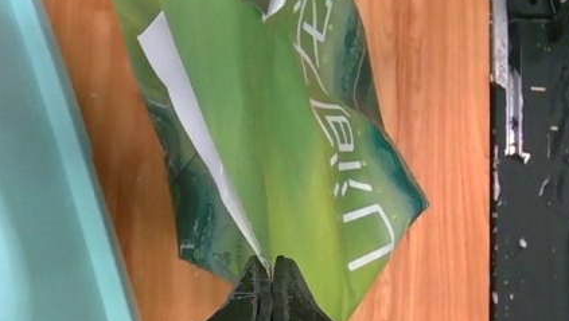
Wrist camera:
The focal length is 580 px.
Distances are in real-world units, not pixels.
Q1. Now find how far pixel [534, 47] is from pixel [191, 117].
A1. 37.2 cm

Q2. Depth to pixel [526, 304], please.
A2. 40.6 cm

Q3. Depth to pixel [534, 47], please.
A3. 43.9 cm

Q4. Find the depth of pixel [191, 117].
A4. 13.9 cm

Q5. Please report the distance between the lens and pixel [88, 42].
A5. 45.2 cm

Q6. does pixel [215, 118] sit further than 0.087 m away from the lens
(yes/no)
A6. Yes

